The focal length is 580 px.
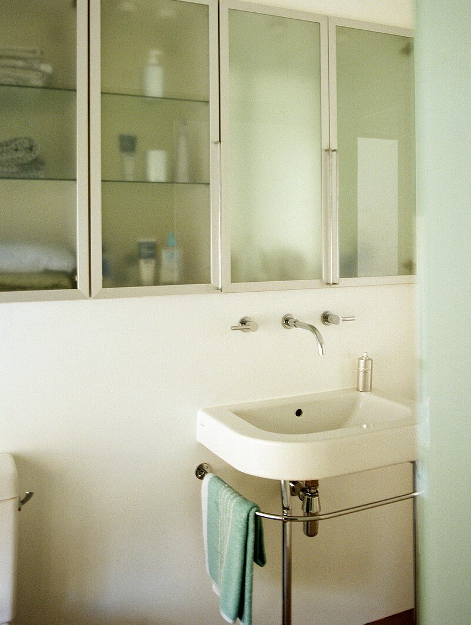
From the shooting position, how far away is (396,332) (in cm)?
215

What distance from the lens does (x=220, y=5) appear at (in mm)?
1698

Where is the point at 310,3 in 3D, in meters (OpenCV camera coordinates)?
(0.24, -0.99, 1.86)

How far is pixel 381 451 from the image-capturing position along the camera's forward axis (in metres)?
1.59

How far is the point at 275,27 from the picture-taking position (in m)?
1.81

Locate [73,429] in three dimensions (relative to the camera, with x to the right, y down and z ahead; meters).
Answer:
(-0.46, 0.33, 1.66)

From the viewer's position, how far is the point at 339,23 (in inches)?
74.2

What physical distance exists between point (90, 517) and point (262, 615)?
0.72 meters

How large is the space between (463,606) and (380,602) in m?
2.28

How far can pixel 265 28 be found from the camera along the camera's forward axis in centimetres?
179

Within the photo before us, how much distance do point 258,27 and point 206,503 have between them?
4.74 ft

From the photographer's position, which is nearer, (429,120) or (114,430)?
(429,120)

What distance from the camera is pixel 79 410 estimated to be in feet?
5.46

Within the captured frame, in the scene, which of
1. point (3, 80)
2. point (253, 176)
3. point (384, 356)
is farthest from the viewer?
point (384, 356)

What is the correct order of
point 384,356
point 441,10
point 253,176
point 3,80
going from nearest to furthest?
1. point 441,10
2. point 3,80
3. point 253,176
4. point 384,356

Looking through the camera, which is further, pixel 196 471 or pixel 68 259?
pixel 196 471

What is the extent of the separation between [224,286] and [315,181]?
49 cm

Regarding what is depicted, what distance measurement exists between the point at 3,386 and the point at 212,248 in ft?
2.29

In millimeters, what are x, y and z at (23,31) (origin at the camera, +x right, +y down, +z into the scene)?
(-541, -715, 1480)

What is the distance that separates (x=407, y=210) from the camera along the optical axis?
2.06 meters

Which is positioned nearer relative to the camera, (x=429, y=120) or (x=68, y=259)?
(x=429, y=120)

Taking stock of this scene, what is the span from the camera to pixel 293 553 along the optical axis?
78.9 inches

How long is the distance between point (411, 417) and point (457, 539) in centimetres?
159
